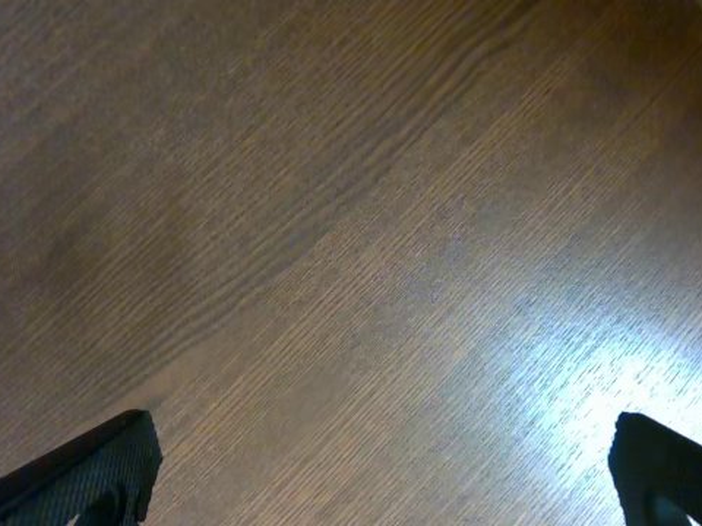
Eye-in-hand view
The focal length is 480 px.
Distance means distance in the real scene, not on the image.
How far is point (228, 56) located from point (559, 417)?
~26.4 cm.
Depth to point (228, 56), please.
~25.2 cm.
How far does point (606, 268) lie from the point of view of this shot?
~25.9 cm.
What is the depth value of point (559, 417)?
~25.4 cm.
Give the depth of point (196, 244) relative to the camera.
~24.7 cm.
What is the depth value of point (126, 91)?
~24.9 cm.
